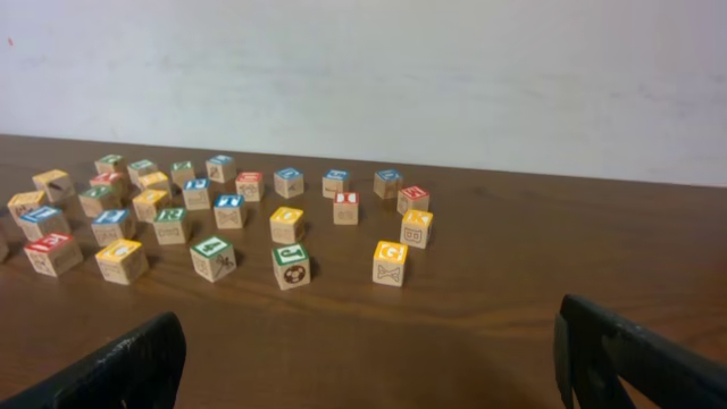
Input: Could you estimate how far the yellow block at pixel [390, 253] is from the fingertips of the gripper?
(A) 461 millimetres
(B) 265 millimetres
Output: B
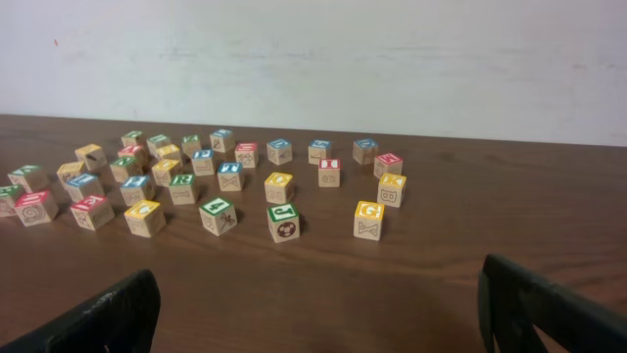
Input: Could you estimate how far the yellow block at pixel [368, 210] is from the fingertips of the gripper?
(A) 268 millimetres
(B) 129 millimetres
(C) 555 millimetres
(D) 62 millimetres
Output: A
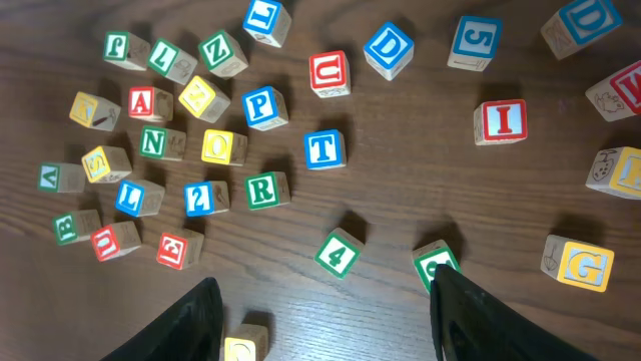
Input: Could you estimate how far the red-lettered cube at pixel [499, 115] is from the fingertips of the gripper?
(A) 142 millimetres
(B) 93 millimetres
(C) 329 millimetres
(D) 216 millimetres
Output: D
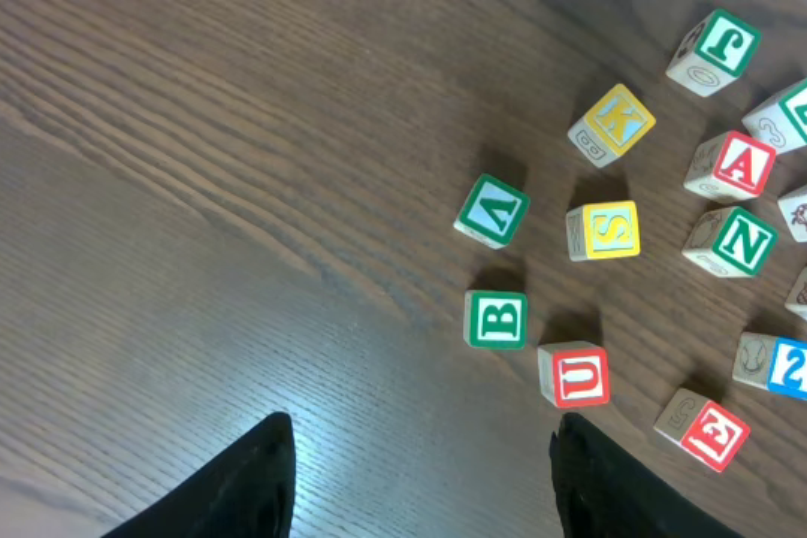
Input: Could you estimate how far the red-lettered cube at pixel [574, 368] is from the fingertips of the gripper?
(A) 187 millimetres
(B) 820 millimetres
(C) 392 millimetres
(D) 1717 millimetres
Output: A
